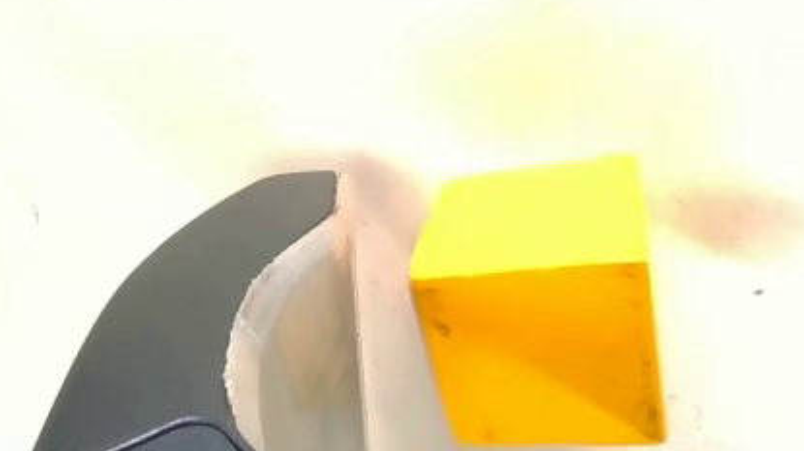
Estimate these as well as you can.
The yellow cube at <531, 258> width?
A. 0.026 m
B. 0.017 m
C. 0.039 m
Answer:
C
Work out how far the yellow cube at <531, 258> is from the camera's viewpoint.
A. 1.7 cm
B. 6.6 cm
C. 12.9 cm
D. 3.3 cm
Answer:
C
